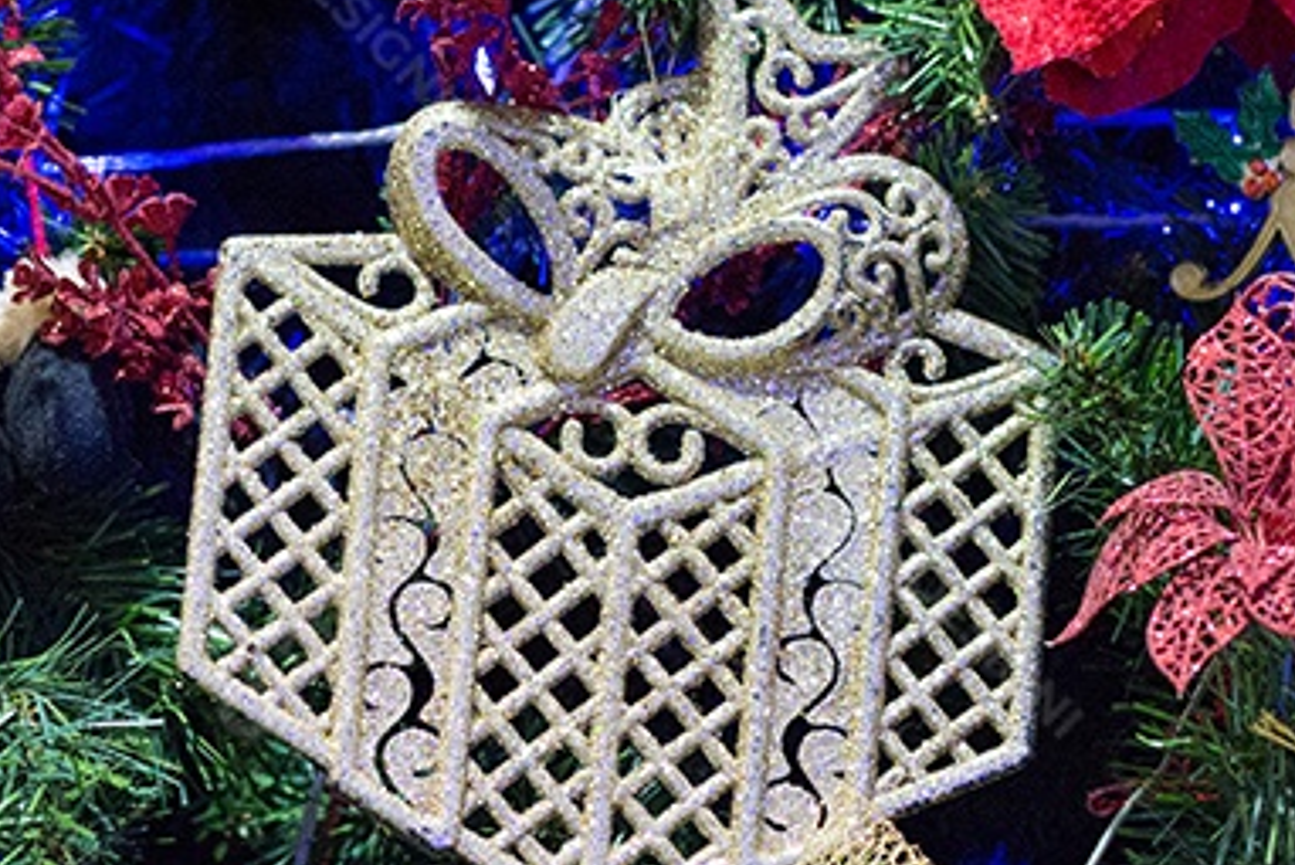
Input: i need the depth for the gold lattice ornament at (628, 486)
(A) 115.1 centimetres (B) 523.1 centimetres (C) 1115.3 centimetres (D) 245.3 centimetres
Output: A
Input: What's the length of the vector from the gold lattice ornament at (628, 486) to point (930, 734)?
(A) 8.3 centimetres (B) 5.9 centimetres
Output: A
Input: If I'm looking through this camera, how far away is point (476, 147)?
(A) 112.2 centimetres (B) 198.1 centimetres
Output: A
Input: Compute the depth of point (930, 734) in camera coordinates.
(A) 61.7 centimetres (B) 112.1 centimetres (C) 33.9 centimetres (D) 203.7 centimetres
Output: B
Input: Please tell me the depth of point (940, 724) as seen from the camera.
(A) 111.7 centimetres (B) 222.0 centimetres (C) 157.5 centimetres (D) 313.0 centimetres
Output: A
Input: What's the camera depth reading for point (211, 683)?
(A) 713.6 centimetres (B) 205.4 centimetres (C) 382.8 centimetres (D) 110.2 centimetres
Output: D
